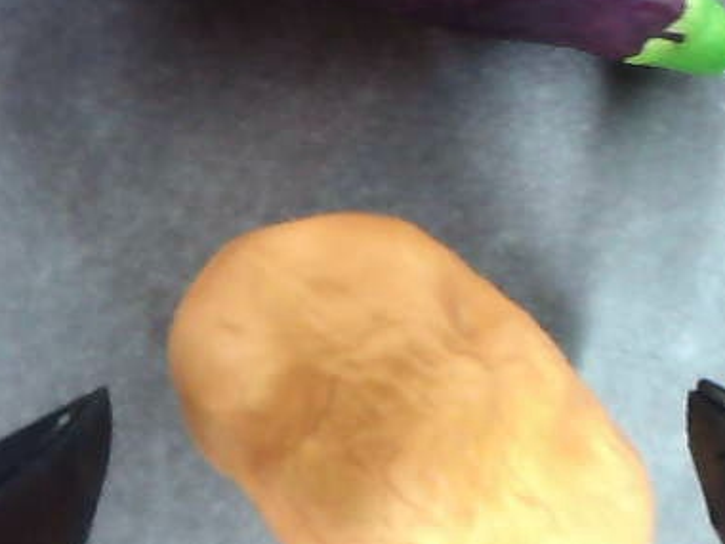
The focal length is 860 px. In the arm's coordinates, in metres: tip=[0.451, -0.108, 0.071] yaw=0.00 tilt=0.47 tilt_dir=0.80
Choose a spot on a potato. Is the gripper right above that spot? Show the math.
Potato: at (416, 439)
Spot straight below the gripper: (401, 413)
Error right in the image ≈ 0.001 m
Error up in the image ≈ -0.004 m
Image right, in the arm's axes = (cos(yaw), sin(yaw)) = (cos(0.00), sin(0.00)) = (1.000, 0.000)
Image up, in the arm's axes = (-sin(yaw), cos(yaw)) = (0.000, 1.000)
Move = error right · image right + error up · image up = 0.001 · (1.000, 0.000) + (-0.004) · (0.000, 1.000) = (0.001, -0.004) m
Target = tip + move = (0.451, -0.108) + (0.001, -0.004) = (0.452, -0.112) m
Length of the move = √(0.001² + (-0.004)²) = 0.004 m
Lined up (within 0.02 m)? 0.004 < 0.02, so yes
